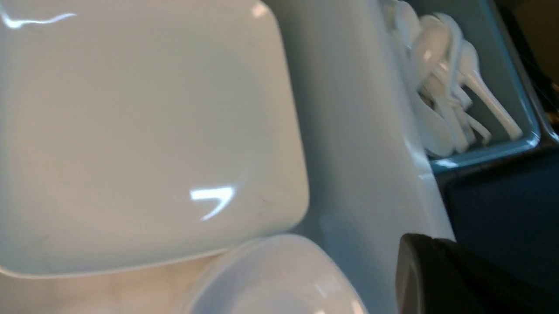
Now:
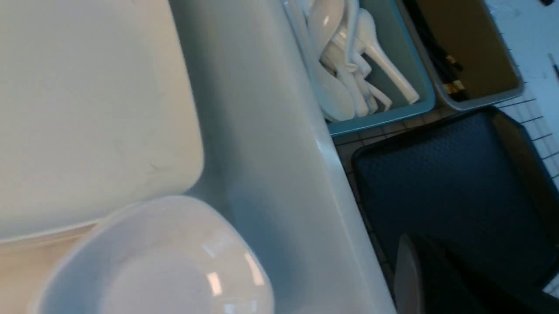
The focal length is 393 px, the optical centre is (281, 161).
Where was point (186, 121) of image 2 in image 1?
[295, 158]
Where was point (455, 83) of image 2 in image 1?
[558, 111]
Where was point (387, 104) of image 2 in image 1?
[485, 137]
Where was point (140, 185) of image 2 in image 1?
[255, 218]
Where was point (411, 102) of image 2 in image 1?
[513, 137]
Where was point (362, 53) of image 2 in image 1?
[463, 85]
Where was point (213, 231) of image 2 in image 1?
[321, 270]
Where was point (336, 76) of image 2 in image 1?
[433, 106]
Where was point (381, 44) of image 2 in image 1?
[484, 77]
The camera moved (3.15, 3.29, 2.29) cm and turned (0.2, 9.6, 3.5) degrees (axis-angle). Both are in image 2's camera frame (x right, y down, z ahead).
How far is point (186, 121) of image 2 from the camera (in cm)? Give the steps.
Same point in image 1: (295, 158)
Lens distortion: small
Corrected for the turn = (295, 158) rotated by (-0.2, -9.6, -3.5) degrees = (229, 161)
Disparity in x = 229 − 186 = 43 px
Pixels from centre = 229 − 281 = -52 px
Depth = (focal length × move right − pixels from centre × move ahead) / disparity = (393 × 3.15 − (-52) × 2.29) / 43 = (1237.95 − (-119.08)) / 43 = 1357.03 / 43 = 31.6 cm
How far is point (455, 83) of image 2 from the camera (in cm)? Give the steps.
Same point in image 1: (558, 111)
Lens distortion: small
Corrected for the turn = (558, 111) rotated by (-0.2, -9.6, -3.5) degrees = (466, 104)
Disparity in y = 104 − 83 = 21 px
Pixels from centre = 104 − 161 = -57 px
Depth = (focal length × move down − pixels from centre × move ahead) / disparity = (393 × 3.29 − (-57) × 2.29) / 21 = (1292.97 − (-130.53)) / 21 = 1423.5 / 21 = 67.8 cm
